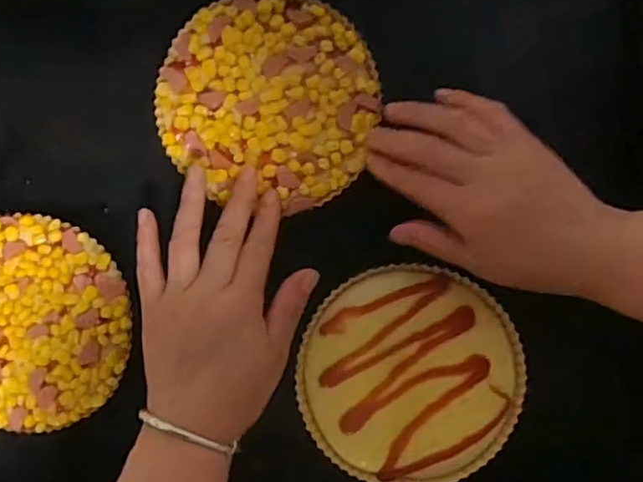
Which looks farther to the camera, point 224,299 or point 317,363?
point 317,363

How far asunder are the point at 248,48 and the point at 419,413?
0.270m

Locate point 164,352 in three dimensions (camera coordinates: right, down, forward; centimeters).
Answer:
(-9.5, 6.7, 36.0)

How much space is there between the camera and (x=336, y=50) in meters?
0.399

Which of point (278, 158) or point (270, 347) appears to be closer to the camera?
point (270, 347)

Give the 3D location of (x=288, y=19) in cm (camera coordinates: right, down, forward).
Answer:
(-2.2, -14.7, 39.9)

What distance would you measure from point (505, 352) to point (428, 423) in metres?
0.070

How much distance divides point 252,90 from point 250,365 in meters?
0.179

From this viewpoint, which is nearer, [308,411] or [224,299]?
[224,299]

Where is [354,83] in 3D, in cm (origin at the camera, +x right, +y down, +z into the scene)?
(2.2, -10.4, 39.8)

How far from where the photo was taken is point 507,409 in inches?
16.01

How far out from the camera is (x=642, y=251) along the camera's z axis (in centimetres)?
33.5

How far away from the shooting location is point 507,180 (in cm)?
34.8

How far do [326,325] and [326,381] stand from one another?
0.039 m

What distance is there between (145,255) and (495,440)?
0.262 m

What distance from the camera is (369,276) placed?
0.410 meters

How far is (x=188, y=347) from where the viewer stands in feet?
1.153

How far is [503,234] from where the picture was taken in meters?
0.352

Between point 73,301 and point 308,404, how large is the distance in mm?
177

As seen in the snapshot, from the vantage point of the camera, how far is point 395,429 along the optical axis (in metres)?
0.411

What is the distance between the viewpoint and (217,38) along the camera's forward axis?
398mm
